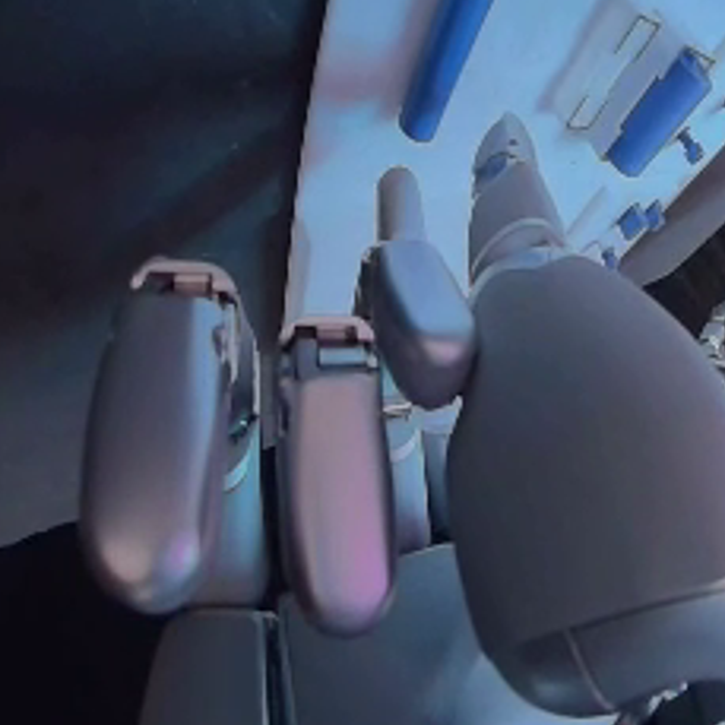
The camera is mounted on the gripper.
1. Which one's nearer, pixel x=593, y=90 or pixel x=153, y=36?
pixel x=153, y=36
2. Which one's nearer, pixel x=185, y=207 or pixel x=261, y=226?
pixel x=185, y=207
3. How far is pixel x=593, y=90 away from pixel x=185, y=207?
approximately 0.17 metres
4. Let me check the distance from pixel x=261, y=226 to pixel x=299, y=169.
approximately 0.03 metres
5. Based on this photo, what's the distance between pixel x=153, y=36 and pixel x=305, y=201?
approximately 0.08 metres
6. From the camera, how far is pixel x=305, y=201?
approximately 0.16 metres
